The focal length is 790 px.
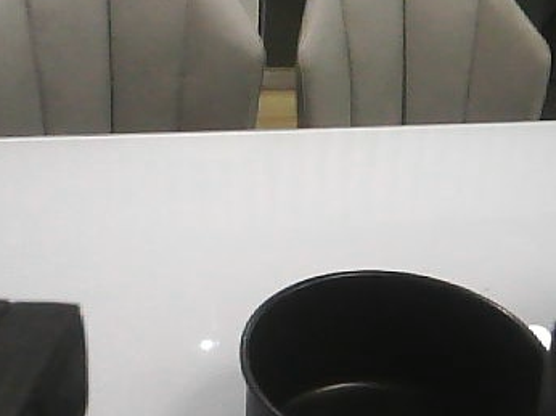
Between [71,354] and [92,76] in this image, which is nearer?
[71,354]

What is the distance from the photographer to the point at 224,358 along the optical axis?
556 mm

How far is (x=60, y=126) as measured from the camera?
1.33m

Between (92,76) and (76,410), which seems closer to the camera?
(76,410)

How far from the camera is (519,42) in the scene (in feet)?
4.48

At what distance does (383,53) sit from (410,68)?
2.49 inches

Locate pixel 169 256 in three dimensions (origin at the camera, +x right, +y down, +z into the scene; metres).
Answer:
(-0.093, 0.041, 0.687)

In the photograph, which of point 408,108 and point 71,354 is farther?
point 408,108

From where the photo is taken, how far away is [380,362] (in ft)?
1.71

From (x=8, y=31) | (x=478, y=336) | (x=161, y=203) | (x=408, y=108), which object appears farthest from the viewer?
(x=408, y=108)

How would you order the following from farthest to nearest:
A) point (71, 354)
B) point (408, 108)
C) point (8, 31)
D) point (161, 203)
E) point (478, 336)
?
point (408, 108) > point (8, 31) > point (161, 203) > point (478, 336) > point (71, 354)

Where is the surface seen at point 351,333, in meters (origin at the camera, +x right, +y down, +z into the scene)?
(0.047, 0.081, 0.511)

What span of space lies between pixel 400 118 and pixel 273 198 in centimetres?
71.8

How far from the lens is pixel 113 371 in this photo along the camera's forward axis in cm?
54.0

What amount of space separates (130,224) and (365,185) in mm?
252

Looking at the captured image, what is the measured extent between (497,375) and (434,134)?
0.56 m

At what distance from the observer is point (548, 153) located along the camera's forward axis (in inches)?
37.28

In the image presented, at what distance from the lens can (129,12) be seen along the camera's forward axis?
132.5 cm

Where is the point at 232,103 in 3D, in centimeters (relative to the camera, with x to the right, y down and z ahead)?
(-7.6, -17.4, 131.3)

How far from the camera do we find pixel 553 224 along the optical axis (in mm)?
773

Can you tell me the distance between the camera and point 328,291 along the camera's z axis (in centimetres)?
49.5

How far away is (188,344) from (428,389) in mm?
172

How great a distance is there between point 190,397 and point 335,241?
246 mm
